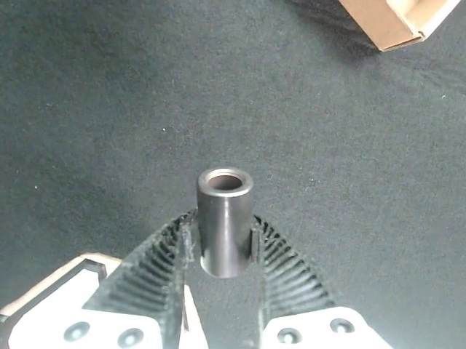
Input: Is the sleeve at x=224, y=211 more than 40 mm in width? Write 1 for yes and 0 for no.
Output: 0
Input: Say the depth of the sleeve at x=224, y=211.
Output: Approx. 111 mm
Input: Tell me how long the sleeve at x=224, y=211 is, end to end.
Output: Approx. 41 mm
